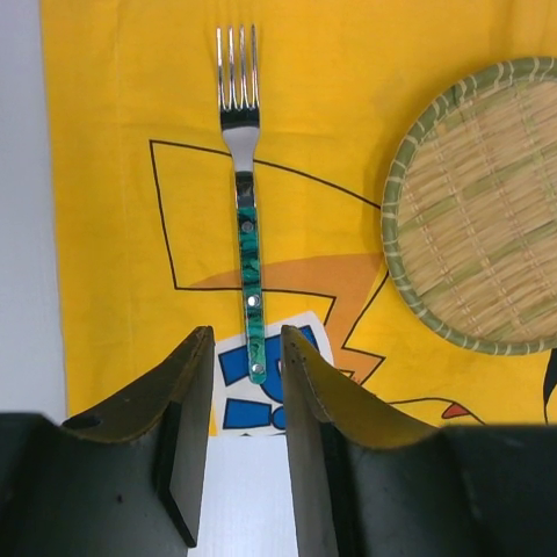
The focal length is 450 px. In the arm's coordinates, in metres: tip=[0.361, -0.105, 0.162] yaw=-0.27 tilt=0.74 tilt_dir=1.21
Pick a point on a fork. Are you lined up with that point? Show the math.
Fork: pixel (238, 113)
Where the gripper would land if it went straight down: (230, 280)
Gap right in the image ≈ 0.006 m
Gap up in the image ≈ 0.101 m
Image right, in the arm's axes = (cos(yaw), sin(yaw)) = (cos(-0.27), sin(-0.27)) = (0.964, -0.267)
Image up, in the arm's axes = (-sin(yaw), cos(yaw)) = (0.267, 0.964)
Move = gap right × image right + gap up × image up = 0.006 × (0.964, -0.267) + 0.101 × (0.267, 0.964) = (0.033, 0.096) m
New position = tip + move = (0.361, -0.105) + (0.033, 0.096) = (0.394, -0.009) m
Distance to move = √(0.033² + 0.096²) = 0.102 m
Lined up (within 0.02 m)? 0.102 ≥ 0.02, so no
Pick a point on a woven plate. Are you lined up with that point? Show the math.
Woven plate: pixel (496, 205)
Where the gripper would land if it went straight down: (230, 280)
Gap right in the image ≈ 0.168 m
Gap up in the image ≈ 0.046 m
Image right, in the arm's axes = (cos(yaw), sin(yaw)) = (cos(-0.27), sin(-0.27)) = (0.964, -0.267)
Image up, in the arm's axes = (-sin(yaw), cos(yaw)) = (0.267, 0.964)
Move = gap right × image right + gap up × image up = 0.168 × (0.964, -0.267) + 0.046 × (0.267, 0.964) = (0.174, -0.001) m
New position = tip + move = (0.361, -0.105) + (0.174, -0.001) = (0.535, -0.106) m
Distance to move = √(0.174² + (-0.001)²) = 0.174 m
Lined up (within 0.02 m)? 0.174 ≥ 0.02, so no
